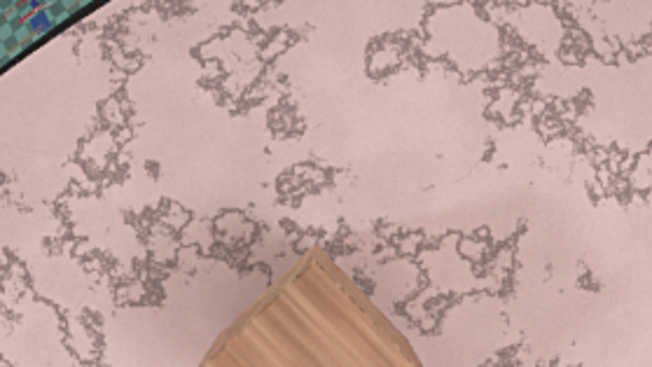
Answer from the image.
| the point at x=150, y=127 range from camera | 23.7 centimetres. |
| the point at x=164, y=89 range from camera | 23.7 centimetres. |
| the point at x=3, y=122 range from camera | 23.6 centimetres. |
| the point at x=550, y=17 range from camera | 23.9 centimetres. |
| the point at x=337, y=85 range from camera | 23.8 centimetres. |
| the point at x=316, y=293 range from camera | 18.4 centimetres. |
